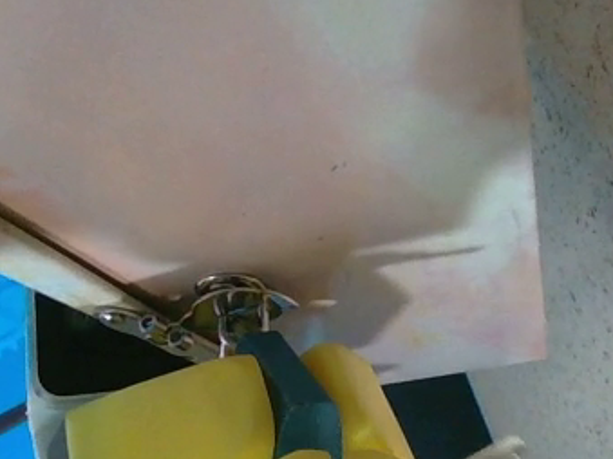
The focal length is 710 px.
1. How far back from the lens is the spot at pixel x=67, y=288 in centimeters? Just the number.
14.0
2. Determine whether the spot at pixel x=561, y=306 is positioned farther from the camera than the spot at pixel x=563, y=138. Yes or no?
yes
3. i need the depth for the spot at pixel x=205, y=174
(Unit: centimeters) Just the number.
11.7
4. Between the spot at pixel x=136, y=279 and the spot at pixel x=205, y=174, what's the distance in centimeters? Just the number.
3.9
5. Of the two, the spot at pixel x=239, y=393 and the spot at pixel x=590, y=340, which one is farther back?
spot at pixel x=590, y=340
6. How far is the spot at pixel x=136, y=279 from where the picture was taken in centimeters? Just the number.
14.6
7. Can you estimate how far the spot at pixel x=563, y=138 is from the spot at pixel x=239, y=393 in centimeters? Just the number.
18.4
